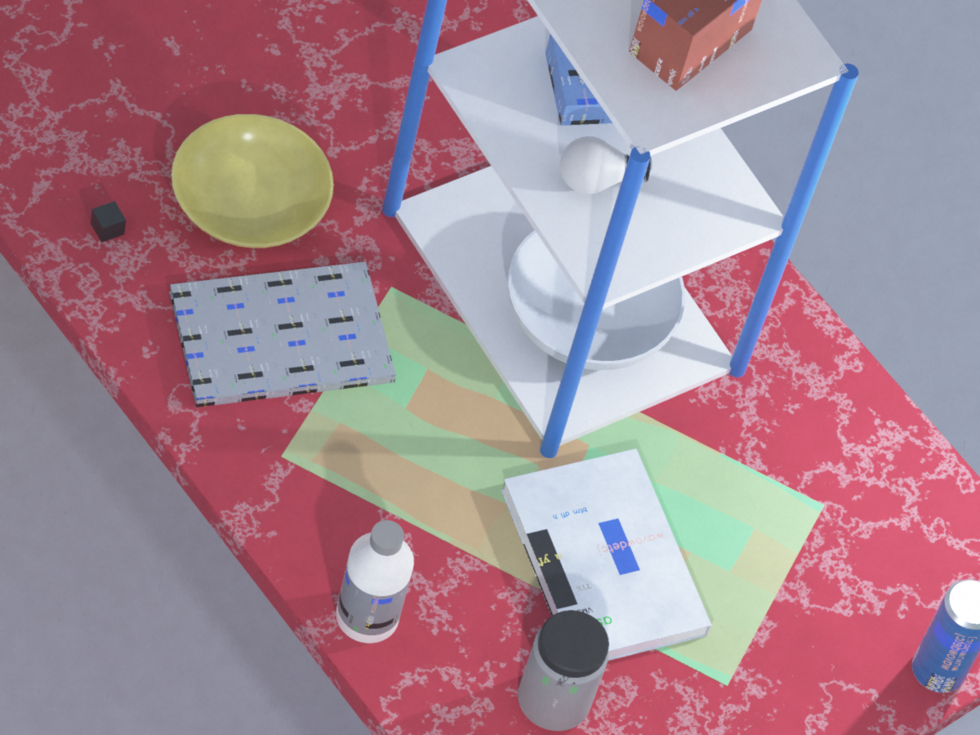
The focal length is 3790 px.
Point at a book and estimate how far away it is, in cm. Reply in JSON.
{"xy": [281, 334], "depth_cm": 370.7}
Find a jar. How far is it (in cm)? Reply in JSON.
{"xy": [563, 670], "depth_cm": 343.5}
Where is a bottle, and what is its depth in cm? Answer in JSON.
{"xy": [375, 584], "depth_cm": 346.2}
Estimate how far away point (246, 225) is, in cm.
378.2
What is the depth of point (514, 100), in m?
3.604
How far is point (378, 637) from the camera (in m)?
3.545
